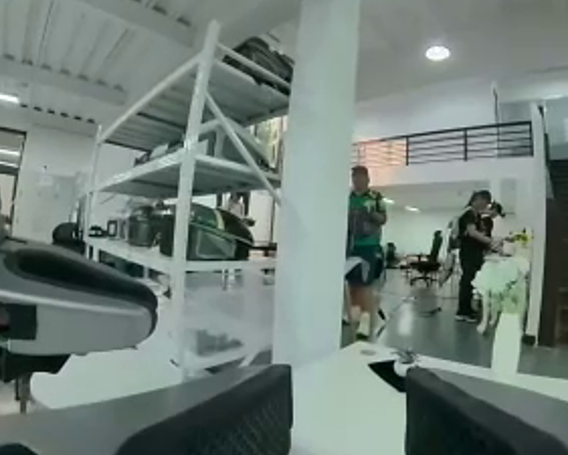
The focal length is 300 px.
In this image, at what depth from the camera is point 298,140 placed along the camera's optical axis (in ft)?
4.533

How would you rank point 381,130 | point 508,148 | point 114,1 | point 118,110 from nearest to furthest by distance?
point 114,1 → point 118,110 → point 508,148 → point 381,130

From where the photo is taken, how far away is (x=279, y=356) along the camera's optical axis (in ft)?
4.495

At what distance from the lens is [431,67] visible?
5904 millimetres

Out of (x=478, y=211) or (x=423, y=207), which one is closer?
(x=478, y=211)

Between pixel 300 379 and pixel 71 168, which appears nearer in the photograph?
pixel 300 379

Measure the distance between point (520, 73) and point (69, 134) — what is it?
8907 mm

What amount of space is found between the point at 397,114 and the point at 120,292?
7.965 meters

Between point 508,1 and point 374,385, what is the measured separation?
6.471 metres

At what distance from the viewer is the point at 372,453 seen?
0.478m

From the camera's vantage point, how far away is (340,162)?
1401mm

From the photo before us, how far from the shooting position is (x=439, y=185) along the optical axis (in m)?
6.097

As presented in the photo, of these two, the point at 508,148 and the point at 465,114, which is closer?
the point at 508,148

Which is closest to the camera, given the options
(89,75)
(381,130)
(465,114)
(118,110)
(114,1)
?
(114,1)

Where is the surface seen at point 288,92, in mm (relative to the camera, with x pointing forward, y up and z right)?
(1520, 700, 5)

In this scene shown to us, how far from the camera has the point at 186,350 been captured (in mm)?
1297

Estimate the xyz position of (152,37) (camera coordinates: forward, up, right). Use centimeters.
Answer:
(240.9, 162.3, -120.3)

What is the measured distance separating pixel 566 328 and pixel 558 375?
85.9cm

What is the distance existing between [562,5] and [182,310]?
702.9cm

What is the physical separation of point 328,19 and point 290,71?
326 mm

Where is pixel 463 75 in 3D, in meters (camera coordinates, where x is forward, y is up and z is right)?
(5.323, 3.261, 3.683)

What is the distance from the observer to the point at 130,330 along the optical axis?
0.166 m

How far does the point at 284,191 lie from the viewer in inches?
56.05
